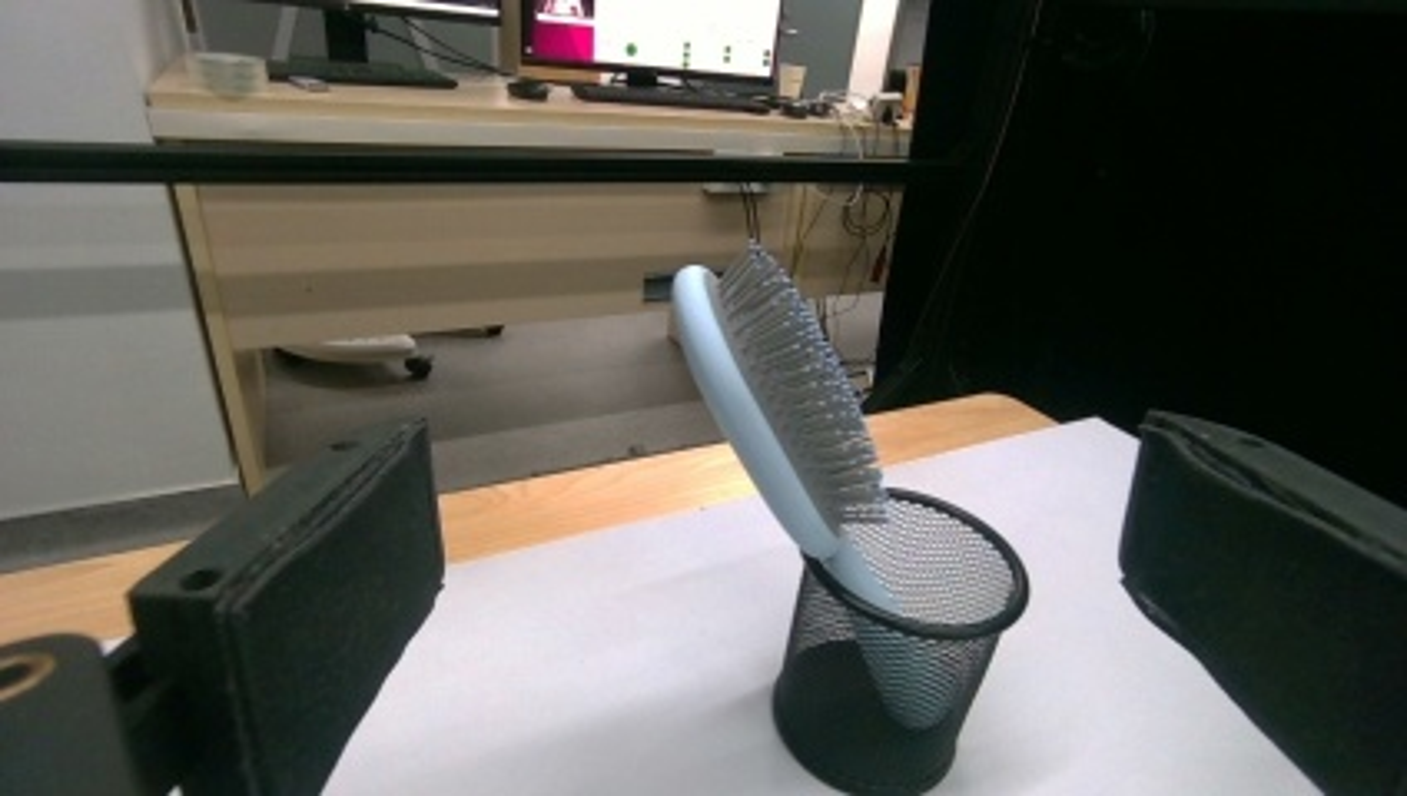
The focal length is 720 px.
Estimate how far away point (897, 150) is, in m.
1.668
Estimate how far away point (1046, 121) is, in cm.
135.2
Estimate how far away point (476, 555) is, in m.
0.427
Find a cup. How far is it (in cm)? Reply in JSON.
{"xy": [950, 572], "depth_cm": 31.2}
